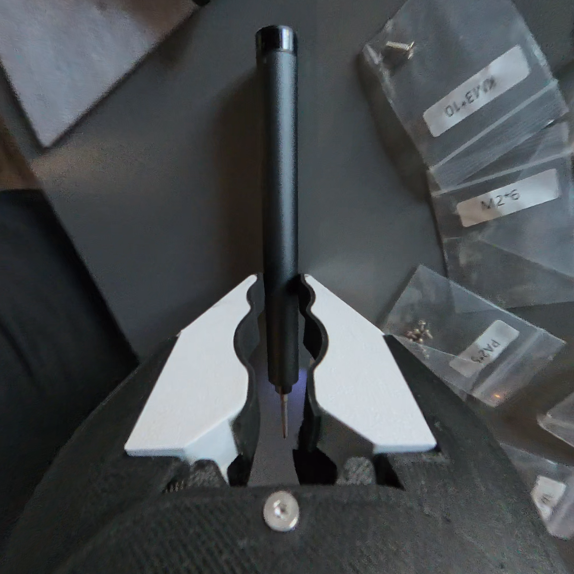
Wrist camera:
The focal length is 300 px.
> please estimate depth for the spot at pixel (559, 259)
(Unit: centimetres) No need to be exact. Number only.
11
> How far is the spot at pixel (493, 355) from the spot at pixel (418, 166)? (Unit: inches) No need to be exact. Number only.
3
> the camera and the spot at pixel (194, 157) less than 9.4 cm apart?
No
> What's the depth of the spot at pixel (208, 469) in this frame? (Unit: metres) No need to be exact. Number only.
0.06
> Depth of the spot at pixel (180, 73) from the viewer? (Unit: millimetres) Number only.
151
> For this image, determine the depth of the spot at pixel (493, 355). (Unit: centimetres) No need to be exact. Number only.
13
